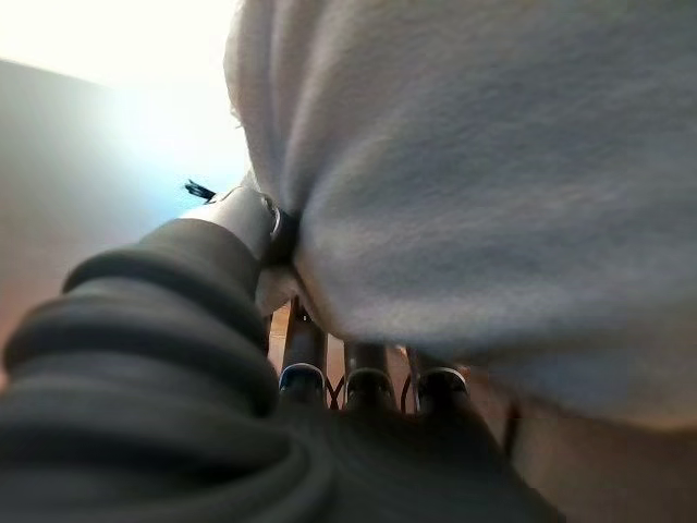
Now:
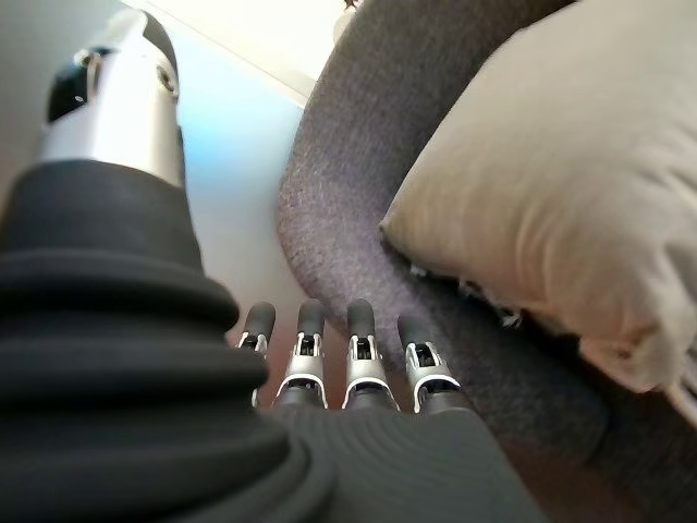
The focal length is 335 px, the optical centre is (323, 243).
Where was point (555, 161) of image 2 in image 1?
hidden
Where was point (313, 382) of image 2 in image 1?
on the gripper
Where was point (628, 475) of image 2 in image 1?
out of view
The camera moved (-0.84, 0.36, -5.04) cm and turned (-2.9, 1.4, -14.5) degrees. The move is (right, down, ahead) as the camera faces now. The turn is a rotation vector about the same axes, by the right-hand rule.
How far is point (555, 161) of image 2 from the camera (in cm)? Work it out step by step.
In image 1: hidden, so can't triangulate
Depth by eye ~ 25.9 cm
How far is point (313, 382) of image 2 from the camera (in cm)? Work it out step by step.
In image 1: it moves with the camera, so can't triangulate
Depth by eye ~ 11.0 cm
